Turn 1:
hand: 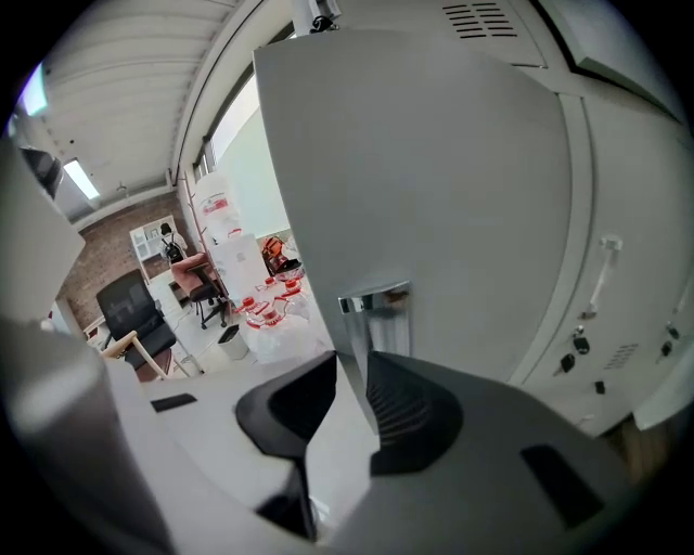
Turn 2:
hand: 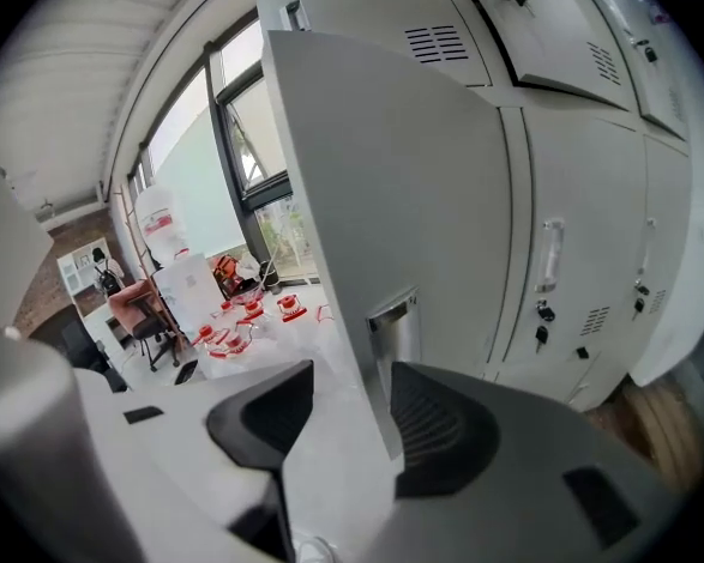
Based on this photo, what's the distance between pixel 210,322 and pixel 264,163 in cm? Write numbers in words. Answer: one hundred thirteen centimetres
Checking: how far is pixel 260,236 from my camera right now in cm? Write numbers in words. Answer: one hundred thirty centimetres
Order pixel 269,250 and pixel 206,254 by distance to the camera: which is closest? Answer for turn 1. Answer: pixel 269,250
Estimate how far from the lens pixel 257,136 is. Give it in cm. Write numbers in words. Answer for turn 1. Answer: one hundred twenty-three centimetres
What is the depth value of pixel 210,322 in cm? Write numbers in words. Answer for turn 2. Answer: ninety-one centimetres
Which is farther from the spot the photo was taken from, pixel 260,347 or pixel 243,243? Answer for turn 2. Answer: pixel 243,243
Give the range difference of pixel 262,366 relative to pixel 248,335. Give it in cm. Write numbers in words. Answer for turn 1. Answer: twenty-seven centimetres
